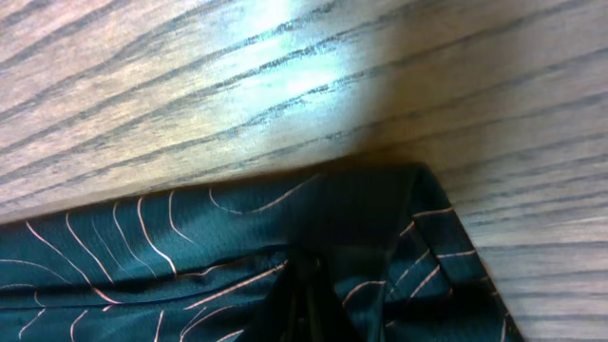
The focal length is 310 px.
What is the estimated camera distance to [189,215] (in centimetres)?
9.8

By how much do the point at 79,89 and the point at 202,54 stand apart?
1.68 inches

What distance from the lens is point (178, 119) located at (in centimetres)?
8.9

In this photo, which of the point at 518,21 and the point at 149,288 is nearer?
the point at 518,21

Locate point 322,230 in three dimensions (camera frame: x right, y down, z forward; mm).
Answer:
(6, 18, 93)

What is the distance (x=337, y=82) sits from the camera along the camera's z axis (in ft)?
0.250

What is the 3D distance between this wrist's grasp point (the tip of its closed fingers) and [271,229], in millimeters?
19

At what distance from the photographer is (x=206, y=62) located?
8.0 centimetres

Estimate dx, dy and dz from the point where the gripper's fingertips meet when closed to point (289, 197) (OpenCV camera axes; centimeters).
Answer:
(-0.3, -2.7, -0.4)

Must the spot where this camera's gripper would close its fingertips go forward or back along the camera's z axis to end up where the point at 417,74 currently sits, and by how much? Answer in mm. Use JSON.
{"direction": "back", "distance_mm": 23}

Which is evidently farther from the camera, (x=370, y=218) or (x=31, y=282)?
(x=31, y=282)

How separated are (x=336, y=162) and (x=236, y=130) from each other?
3.0 centimetres

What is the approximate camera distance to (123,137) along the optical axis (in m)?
0.095

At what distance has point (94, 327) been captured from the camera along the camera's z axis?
0.448 ft

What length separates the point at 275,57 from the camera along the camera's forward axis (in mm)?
76

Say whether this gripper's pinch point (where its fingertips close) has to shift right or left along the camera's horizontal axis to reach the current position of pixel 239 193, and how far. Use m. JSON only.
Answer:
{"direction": "left", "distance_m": 0.018}

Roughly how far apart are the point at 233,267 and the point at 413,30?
88 mm

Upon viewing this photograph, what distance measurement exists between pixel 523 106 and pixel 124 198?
120 millimetres

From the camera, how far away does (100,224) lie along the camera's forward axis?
10.9 cm

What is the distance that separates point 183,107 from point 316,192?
45mm

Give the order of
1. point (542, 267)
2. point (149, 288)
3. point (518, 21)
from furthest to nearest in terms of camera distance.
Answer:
point (149, 288)
point (542, 267)
point (518, 21)

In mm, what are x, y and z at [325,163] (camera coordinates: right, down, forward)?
(7, -2, 86)

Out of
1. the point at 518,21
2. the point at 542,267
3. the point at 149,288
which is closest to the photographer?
the point at 518,21

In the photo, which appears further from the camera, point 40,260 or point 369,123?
point 40,260

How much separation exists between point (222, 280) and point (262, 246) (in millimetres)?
22

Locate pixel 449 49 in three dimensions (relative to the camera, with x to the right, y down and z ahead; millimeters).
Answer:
(33, -27, 69)

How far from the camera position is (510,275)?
0.089m
